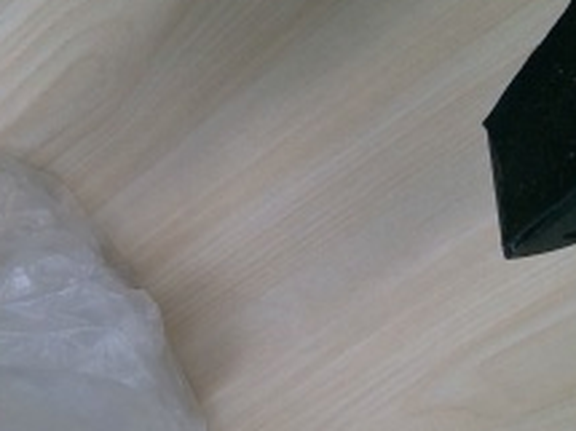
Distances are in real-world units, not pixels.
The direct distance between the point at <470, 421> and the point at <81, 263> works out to 151 millimetres.
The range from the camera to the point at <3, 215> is 194 millimetres.
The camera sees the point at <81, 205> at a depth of 194 millimetres.
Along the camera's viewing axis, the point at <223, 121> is 181 millimetres out.
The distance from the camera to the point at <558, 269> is 191 millimetres.
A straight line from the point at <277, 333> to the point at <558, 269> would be 95 millimetres long.
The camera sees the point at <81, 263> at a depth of 200 millimetres.
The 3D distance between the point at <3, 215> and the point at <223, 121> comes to 84 millimetres.
